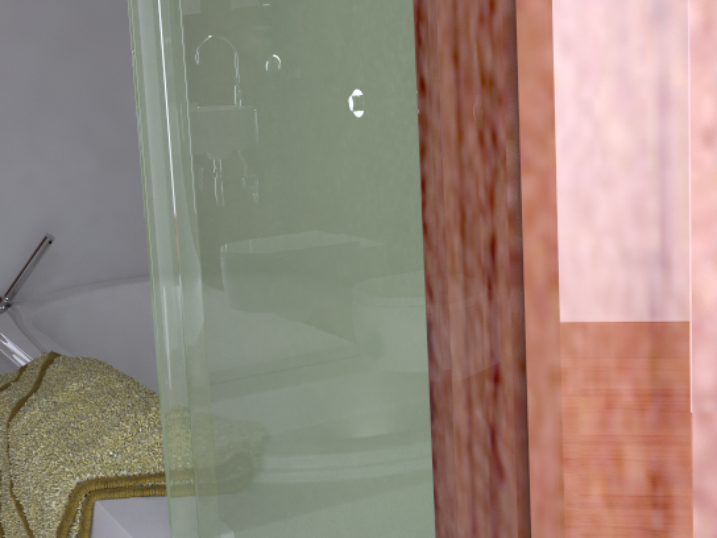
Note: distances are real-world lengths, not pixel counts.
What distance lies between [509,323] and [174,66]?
85 centimetres

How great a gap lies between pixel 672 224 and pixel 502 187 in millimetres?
112

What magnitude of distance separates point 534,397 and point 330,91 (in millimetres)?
522

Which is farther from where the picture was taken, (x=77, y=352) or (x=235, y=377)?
(x=77, y=352)

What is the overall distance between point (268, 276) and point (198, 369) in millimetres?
268

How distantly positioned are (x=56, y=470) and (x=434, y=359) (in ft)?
3.92

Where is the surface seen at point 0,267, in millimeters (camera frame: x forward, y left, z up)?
(3122, 946, 6)

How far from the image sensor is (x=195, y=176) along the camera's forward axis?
135 centimetres

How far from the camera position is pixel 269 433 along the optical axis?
126 centimetres

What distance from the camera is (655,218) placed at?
1.72 ft

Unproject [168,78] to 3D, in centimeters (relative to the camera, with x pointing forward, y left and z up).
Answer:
(139, 23, 23)

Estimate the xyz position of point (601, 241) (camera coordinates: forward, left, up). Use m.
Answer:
(0.54, -0.11, 0.01)

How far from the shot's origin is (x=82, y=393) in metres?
2.05

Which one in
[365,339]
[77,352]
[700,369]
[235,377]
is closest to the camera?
[700,369]

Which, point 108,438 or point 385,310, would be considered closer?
point 385,310

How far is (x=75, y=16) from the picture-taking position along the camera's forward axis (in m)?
3.12

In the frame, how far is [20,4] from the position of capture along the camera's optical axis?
305 centimetres

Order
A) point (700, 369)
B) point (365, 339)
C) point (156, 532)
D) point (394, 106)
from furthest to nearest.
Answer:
point (156, 532)
point (365, 339)
point (394, 106)
point (700, 369)

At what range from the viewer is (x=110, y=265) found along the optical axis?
3264mm

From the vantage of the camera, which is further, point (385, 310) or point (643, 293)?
point (385, 310)

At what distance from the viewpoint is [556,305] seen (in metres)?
0.56

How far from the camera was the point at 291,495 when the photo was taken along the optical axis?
4.04ft

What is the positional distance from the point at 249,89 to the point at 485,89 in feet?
2.01
